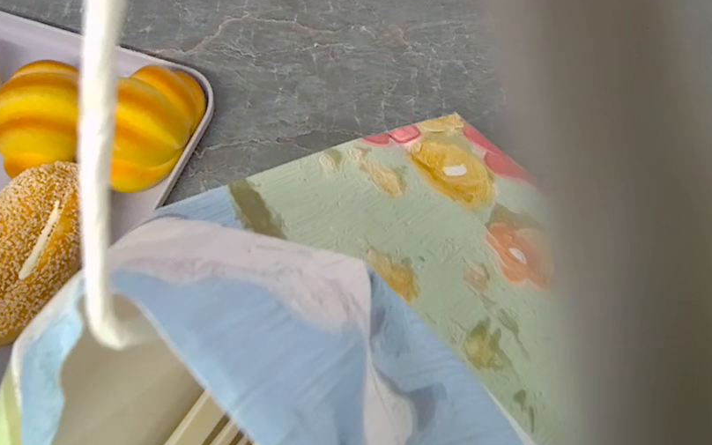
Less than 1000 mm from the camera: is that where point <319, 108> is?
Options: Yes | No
Yes
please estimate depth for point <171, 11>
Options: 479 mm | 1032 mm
479 mm
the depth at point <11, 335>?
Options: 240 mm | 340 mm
340 mm
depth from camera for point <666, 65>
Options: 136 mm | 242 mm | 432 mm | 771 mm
432 mm
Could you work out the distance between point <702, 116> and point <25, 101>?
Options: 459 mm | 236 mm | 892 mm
459 mm
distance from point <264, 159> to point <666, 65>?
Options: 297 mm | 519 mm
297 mm
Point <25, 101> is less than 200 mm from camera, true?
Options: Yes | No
No
